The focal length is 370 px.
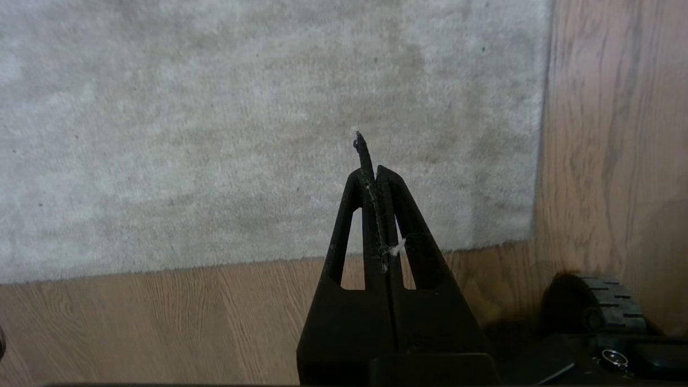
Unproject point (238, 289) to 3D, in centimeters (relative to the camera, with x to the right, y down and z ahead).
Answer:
(-17.2, 15.7, 59.2)

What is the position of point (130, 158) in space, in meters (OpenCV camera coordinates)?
(-0.307, -0.051, 0.523)

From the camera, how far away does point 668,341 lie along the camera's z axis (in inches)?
14.95

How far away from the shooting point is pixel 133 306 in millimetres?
611

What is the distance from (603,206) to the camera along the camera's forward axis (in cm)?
53.2

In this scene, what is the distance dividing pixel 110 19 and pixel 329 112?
30.4cm

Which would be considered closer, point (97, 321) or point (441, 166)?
point (441, 166)

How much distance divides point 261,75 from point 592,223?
52.1 centimetres

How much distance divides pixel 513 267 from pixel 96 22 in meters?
0.681

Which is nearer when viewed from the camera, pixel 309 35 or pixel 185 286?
pixel 309 35

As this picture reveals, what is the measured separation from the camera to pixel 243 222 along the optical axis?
0.546 metres

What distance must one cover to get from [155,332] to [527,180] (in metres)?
0.650

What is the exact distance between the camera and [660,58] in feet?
1.545

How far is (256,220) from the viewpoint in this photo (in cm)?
54.5

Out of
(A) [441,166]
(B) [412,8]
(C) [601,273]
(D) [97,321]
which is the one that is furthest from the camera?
(D) [97,321]

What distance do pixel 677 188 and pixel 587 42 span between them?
0.255 meters

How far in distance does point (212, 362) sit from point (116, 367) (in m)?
0.179

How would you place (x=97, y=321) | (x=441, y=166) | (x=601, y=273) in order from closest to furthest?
(x=441, y=166), (x=601, y=273), (x=97, y=321)

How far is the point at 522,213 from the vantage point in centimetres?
52.4

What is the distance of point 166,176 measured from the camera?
0.529 m

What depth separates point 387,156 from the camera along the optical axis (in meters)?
0.509

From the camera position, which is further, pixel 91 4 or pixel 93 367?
pixel 93 367

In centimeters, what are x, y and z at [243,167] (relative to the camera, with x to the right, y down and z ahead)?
(-14.3, -3.6, 52.1)
